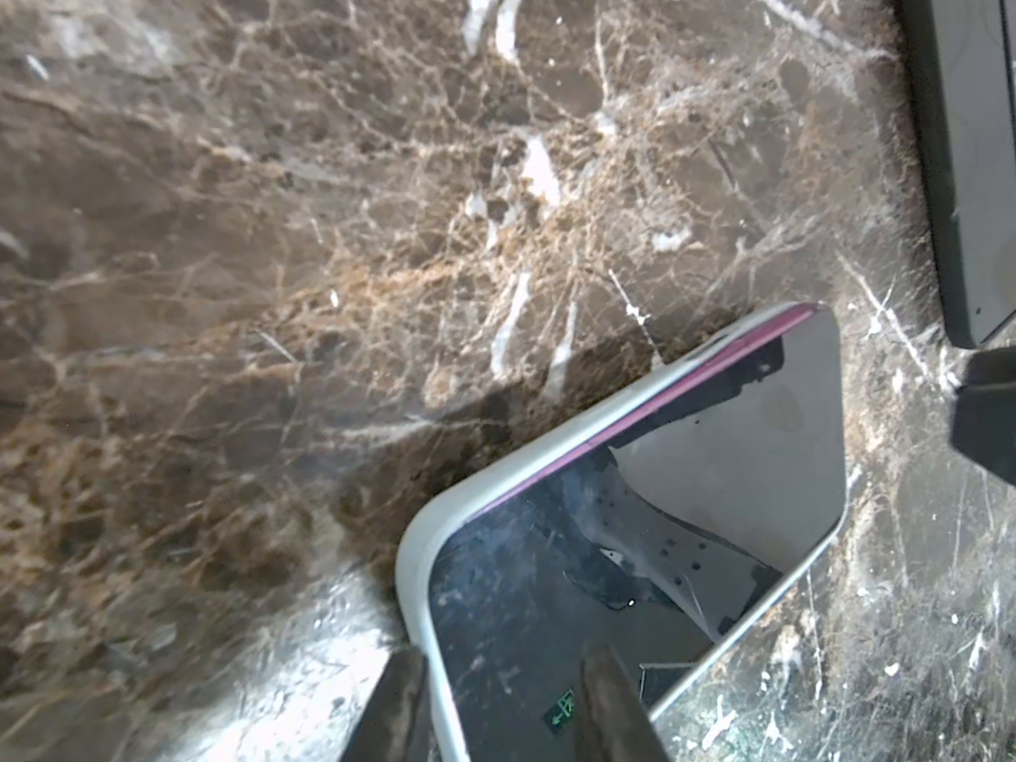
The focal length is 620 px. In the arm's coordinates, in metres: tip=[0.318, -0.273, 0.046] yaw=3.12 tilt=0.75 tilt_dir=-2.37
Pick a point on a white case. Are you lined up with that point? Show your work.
White case: pixel (411, 562)
Spot straight below the gripper: (421, 628)
Error right in the image ≈ -0.001 m
Error up in the image ≈ 0.011 m
Image right, in the arm's axes = (cos(yaw), sin(yaw)) = (cos(3.12), sin(3.12)) = (-1.000, 0.022)
Image up, in the arm's axes = (-sin(yaw), cos(yaw)) = (-0.022, -1.000)
Move = error right * image right + error up * image up = -0.001 * (-1.000, 0.022) + 0.011 * (-0.022, -1.000) = (0.001, -0.011) m
New position = tip + move = (0.318, -0.273) + (0.001, -0.011) = (0.319, -0.284) m
Distance to move = sqrt(0.001^2 + (-0.011)^2) = 0.011 m
Lined up (within 0.02 m)? 0.011 < 0.02, so yes
